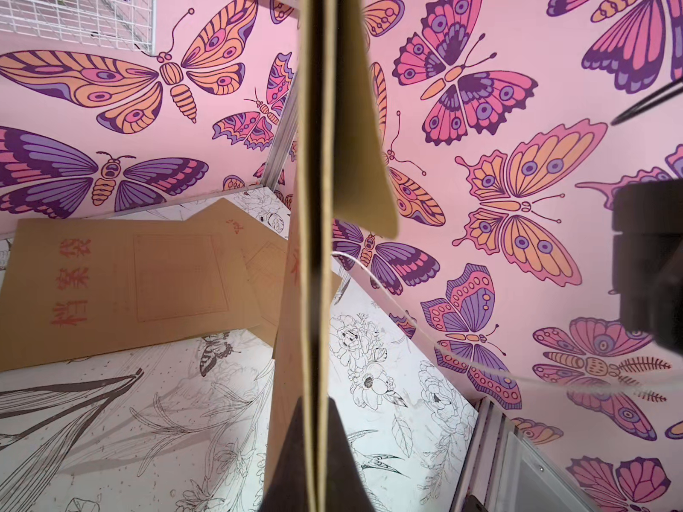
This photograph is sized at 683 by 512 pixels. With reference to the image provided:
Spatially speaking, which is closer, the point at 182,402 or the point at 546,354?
the point at 182,402

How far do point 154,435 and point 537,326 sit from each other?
621 millimetres

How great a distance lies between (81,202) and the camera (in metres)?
0.457

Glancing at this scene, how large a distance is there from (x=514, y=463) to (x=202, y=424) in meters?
0.565

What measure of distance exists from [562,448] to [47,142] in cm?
99.9

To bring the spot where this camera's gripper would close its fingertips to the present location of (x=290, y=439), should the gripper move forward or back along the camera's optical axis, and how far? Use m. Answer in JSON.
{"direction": "back", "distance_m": 0.021}

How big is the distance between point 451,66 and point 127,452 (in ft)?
2.303

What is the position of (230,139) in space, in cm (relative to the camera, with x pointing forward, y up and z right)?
(61.9, 24.5, -25.0)

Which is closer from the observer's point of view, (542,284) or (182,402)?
(182,402)

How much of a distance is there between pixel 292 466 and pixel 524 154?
0.556 meters

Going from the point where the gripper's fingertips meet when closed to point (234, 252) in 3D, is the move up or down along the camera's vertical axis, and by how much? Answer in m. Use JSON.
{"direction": "up", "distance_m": 0.056}

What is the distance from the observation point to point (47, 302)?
0.356 metres

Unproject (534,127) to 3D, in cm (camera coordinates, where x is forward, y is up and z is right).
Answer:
(47.2, 18.8, 29.7)

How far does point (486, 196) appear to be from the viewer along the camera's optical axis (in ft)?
1.751

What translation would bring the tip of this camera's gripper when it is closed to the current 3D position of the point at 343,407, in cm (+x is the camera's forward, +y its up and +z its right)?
(39.0, -18.7, 0.9)

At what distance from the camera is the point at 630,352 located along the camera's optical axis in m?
0.490

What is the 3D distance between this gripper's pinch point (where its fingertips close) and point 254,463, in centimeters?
36.2

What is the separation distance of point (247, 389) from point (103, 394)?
0.588 feet

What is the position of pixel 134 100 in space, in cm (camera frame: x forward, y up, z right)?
(42.5, 23.2, -32.9)

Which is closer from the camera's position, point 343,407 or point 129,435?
point 129,435

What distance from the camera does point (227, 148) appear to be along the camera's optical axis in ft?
2.060

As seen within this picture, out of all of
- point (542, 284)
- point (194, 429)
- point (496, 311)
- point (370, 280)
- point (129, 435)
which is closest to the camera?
point (129, 435)

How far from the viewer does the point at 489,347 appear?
608 mm

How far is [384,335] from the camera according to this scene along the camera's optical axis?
632 mm

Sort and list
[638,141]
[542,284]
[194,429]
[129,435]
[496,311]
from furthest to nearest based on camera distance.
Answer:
[496,311] → [542,284] → [638,141] → [194,429] → [129,435]

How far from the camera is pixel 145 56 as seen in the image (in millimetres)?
401

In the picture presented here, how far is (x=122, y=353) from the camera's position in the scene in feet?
1.215
